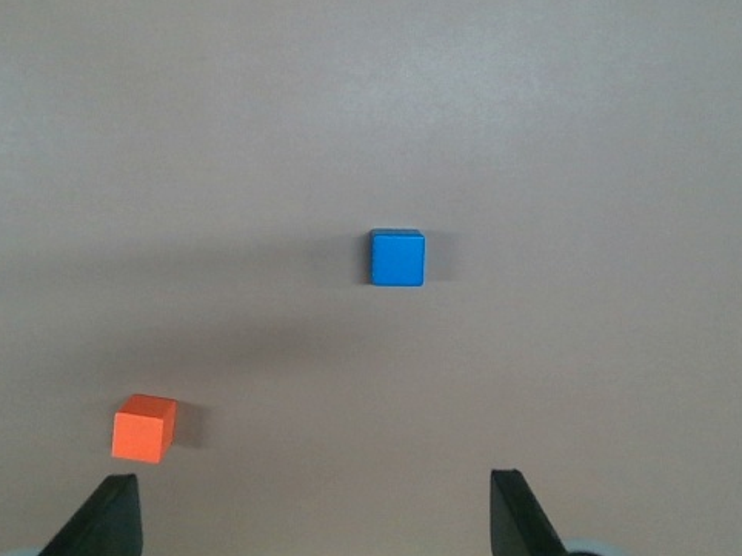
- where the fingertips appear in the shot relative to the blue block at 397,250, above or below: below
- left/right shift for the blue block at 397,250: 2.2 inches right
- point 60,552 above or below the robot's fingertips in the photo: below
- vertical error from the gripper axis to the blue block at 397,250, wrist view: 1.0 inches up
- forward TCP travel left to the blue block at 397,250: 16.1 inches
